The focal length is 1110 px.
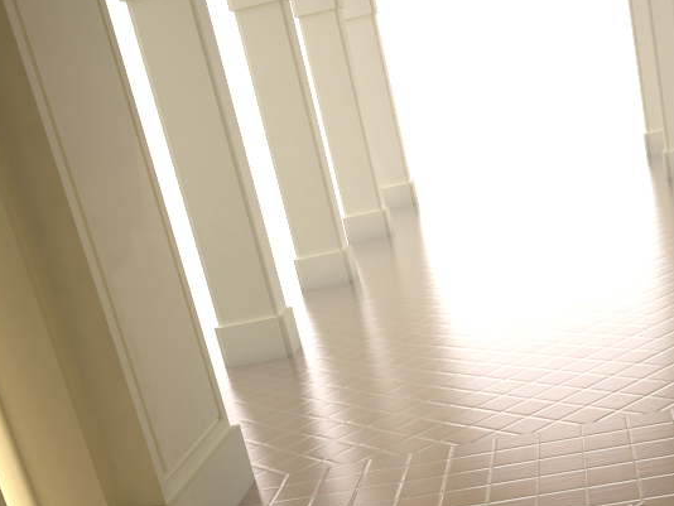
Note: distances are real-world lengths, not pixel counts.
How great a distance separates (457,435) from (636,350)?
197 centimetres

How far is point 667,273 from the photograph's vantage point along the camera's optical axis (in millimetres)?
11317

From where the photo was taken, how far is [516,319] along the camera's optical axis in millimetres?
10819

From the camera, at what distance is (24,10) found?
20.4 ft

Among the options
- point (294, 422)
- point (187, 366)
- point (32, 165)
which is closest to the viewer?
point (32, 165)

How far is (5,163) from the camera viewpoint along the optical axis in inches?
243

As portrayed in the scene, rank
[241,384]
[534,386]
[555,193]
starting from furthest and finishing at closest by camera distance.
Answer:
[555,193] > [241,384] > [534,386]

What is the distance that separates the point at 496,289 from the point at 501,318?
1501 mm

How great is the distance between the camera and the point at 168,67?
11284 millimetres

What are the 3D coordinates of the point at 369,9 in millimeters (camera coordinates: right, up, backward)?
(655, 4451, -22221)

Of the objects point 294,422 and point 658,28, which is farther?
point 658,28

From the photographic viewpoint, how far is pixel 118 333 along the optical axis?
20.8 feet

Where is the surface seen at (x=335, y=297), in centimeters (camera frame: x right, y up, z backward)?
(-3, -56, -1437)

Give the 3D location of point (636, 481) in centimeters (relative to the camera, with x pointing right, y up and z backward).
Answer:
(171, -128, -613)

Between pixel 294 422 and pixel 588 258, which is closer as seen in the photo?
pixel 294 422

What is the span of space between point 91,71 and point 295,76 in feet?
26.9

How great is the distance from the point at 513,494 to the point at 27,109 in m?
3.35

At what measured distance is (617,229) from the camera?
47.8 feet

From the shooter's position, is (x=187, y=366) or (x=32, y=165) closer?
(x=32, y=165)

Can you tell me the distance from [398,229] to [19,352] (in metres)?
13.6

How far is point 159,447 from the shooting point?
6490mm

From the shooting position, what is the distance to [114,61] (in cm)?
727

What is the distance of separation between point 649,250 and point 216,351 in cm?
506
